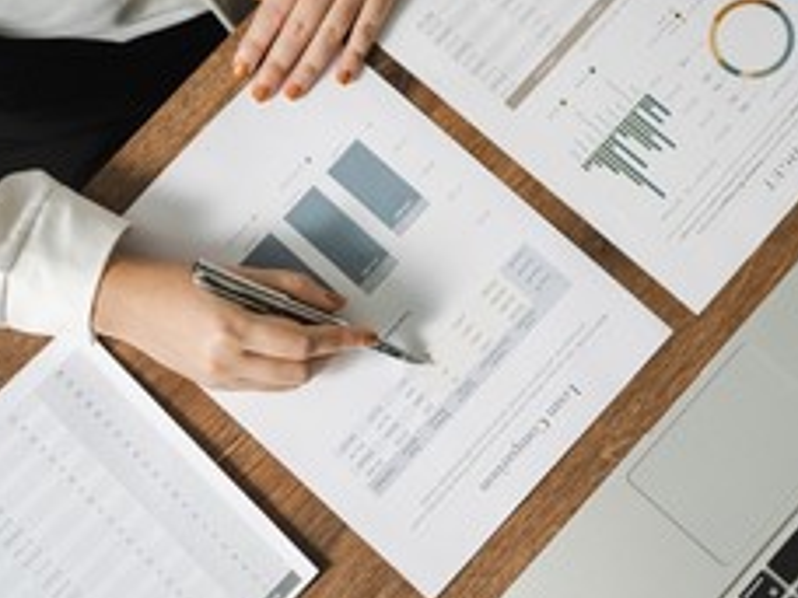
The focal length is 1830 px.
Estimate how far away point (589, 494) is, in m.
0.998
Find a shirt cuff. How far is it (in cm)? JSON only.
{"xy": [64, 267], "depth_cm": 101.3}
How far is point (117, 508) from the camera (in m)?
1.015
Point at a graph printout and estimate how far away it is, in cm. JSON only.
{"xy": [418, 295], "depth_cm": 102.8}
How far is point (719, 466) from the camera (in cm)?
99.2
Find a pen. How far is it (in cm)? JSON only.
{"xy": [281, 305], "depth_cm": 100.4}
